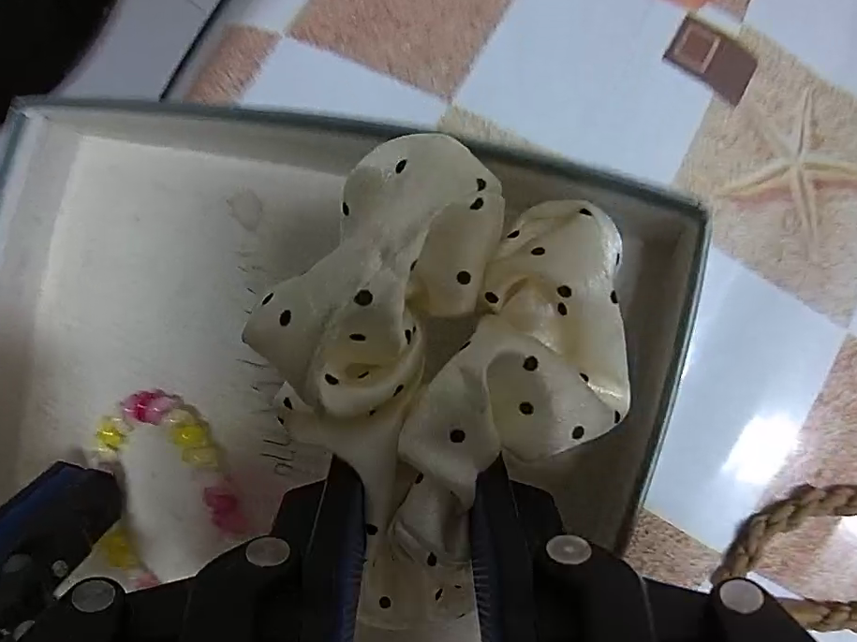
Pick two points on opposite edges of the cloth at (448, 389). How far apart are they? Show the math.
Real size ~ 5.4 cm
Endpoints: (303, 274), (539, 461)
Apparent size = sqrt((539 - 303)**2 + (461 - 274)**2) = 301 px
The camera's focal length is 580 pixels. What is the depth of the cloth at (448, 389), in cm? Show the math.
Distance = focal length * real size / apparent size = 580 * 5.4 / 301 = 10.4 cm
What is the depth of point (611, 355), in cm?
9.7
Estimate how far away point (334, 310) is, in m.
0.100
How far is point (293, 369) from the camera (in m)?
0.104
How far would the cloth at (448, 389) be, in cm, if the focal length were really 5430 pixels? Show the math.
Distance = focal length * real size / apparent size = 5430 * 5.4 / 301 = 97.4 cm
